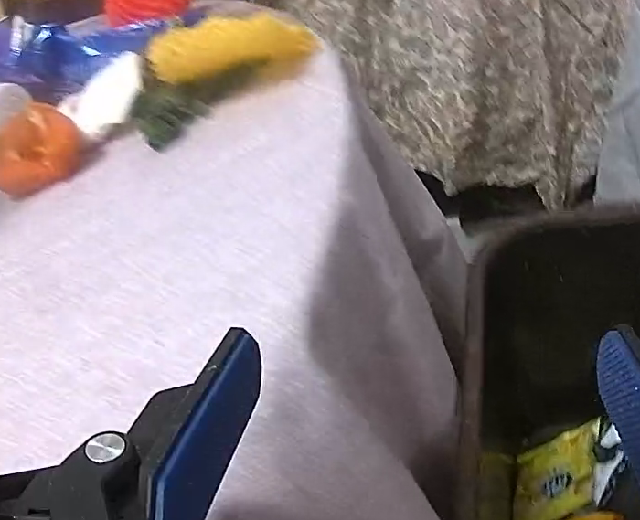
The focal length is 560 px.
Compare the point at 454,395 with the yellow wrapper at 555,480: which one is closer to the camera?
The point at 454,395.
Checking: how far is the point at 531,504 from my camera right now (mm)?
About 492 mm.
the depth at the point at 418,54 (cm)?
About 78.6 cm.
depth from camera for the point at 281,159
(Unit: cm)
About 25.0 cm.
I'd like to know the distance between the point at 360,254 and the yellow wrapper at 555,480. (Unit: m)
About 0.412 m.
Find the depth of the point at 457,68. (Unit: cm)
About 77.1 cm.
